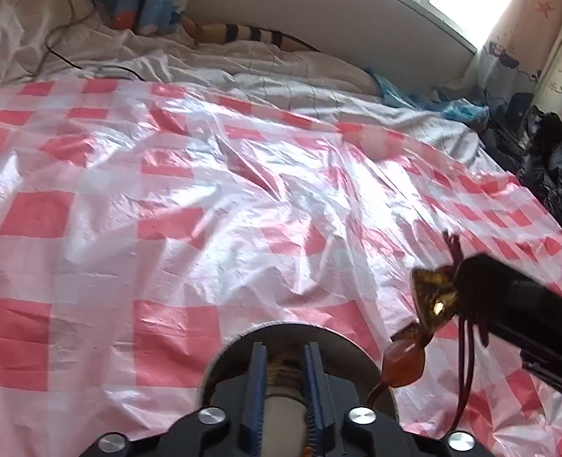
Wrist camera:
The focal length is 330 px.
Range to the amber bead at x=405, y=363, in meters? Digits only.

0.101

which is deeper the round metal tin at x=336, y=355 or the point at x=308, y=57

point at x=308, y=57

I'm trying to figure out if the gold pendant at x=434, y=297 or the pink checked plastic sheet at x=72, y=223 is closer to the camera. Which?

gold pendant

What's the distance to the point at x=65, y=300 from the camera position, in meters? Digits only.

0.165

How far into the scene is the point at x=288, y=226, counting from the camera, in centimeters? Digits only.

31.5

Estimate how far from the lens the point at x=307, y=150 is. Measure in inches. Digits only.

19.0

